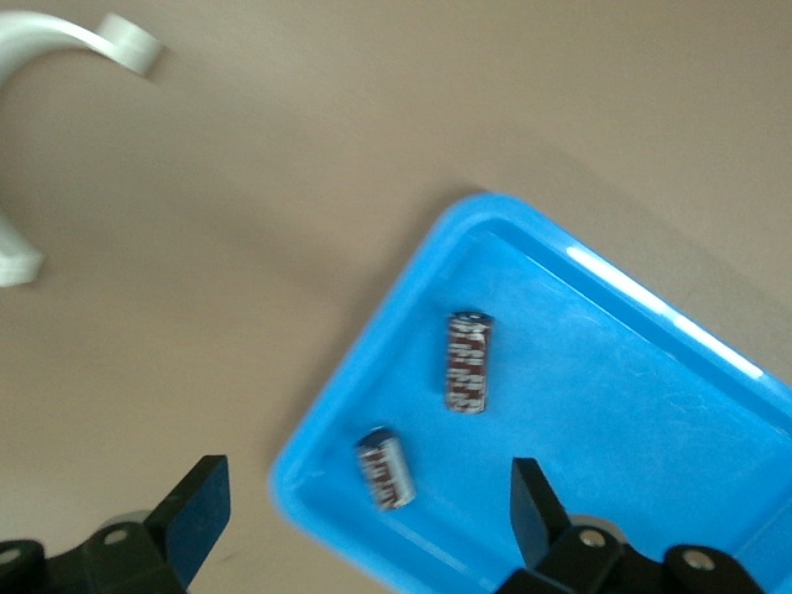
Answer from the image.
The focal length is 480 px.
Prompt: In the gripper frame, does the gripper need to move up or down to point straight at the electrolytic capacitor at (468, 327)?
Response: Go up.

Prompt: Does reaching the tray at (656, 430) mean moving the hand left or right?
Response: Looks like right.

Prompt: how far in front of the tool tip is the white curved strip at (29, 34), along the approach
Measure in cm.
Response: Roughly 14.8cm ahead of the tips.

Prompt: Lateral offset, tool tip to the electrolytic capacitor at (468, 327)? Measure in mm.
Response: Roughly 51mm to the right.

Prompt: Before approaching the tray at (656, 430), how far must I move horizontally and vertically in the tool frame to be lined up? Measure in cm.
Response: Move 18.4cm to the right and 3.8cm down.

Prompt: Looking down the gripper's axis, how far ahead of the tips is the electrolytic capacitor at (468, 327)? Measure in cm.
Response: 12.9cm ahead.

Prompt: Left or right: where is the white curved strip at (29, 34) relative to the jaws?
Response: Left!

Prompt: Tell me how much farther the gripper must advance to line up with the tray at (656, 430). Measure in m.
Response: 0.157m more.

